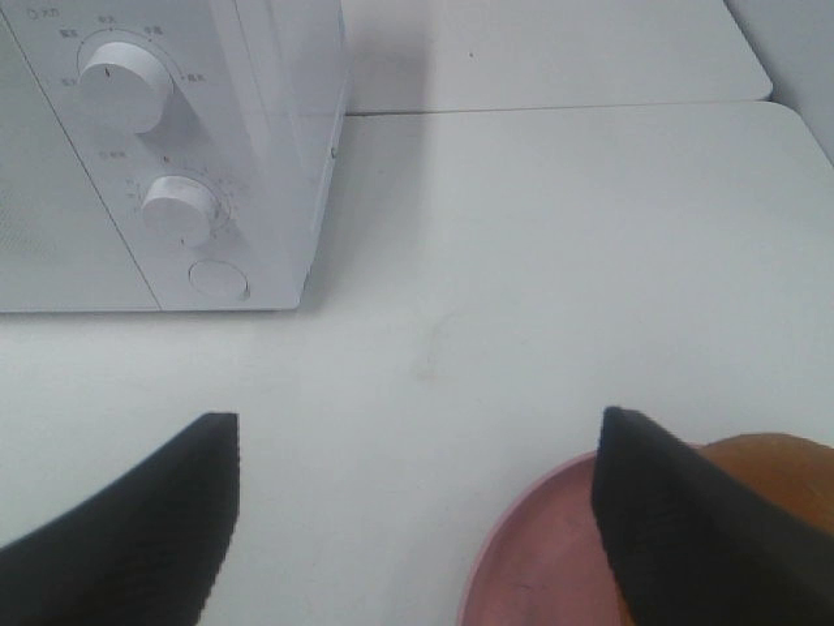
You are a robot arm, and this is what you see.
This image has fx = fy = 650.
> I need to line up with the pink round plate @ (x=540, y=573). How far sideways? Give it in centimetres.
Right 6.1 centimetres.
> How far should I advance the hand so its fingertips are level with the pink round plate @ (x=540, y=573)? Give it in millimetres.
~139 millimetres.
